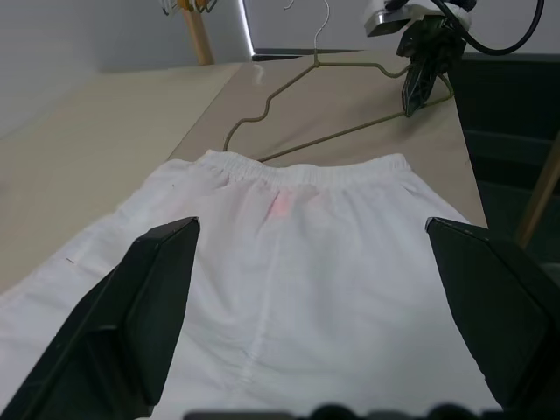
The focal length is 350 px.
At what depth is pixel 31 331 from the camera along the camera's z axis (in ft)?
0.945

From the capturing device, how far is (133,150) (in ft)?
1.675

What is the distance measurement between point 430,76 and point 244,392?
1.247 feet

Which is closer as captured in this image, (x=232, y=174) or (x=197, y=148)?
(x=232, y=174)

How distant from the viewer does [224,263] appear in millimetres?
302

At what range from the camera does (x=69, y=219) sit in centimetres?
40.9

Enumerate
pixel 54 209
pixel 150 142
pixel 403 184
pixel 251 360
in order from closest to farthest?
pixel 251 360 < pixel 403 184 < pixel 54 209 < pixel 150 142

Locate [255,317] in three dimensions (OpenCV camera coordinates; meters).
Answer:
(-0.017, 0.081, 0.262)

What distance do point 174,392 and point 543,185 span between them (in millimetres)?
846

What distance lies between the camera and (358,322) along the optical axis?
0.249 m

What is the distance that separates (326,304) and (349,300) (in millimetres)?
18

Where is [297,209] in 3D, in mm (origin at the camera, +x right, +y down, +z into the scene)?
(19, -1, 337)

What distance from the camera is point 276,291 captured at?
274mm

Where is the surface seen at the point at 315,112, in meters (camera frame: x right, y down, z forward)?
(0.055, -0.144, 0.503)

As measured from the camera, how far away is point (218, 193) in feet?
1.207

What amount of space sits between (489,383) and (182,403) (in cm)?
20.2

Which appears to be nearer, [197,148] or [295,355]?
[295,355]

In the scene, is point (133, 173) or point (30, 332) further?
point (133, 173)

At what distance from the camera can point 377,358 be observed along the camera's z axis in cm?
22.8

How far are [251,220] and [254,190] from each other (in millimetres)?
43

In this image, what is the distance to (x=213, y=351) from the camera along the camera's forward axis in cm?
24.4

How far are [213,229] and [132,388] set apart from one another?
26.5cm

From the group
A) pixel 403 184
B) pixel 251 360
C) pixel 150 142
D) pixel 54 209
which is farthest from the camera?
pixel 150 142
